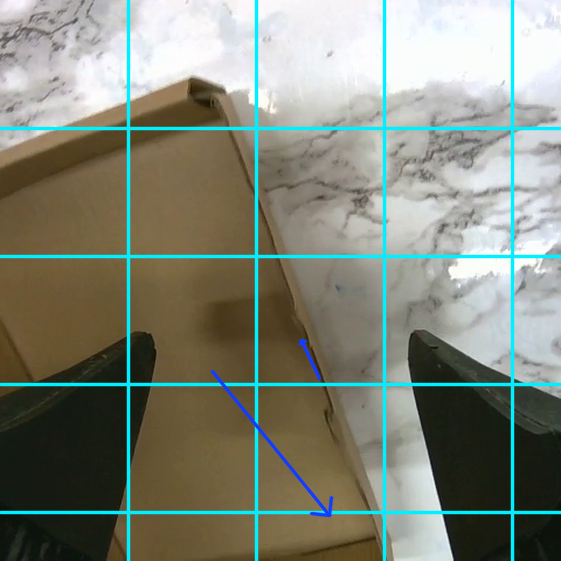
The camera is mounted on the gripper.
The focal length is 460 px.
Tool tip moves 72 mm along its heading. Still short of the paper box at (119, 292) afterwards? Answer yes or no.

No

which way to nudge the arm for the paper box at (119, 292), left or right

left

